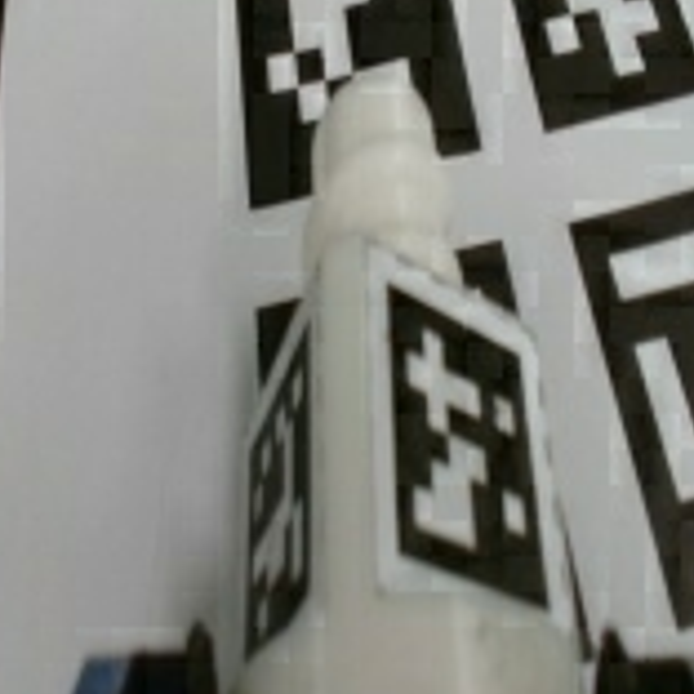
The surface at (68, 353) has a depth from the camera of 0.130 m.
The camera is separated from the surface at (157, 576) by 0.115 m.
From the viewpoint of this photo, the surface at (11, 189) is 0.144 m away.
Seen from the camera, the surface at (131, 340) lies at a depth of 0.130 m.
The range from the camera to the surface at (37, 362) is 0.130 m.
